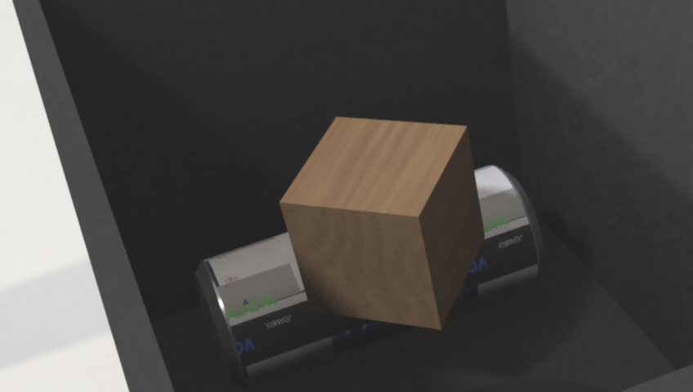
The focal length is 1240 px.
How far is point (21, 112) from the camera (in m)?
0.73
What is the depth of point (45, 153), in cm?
68.3
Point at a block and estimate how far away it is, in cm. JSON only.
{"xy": [386, 220], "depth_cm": 40.9}
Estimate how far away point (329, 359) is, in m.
0.51
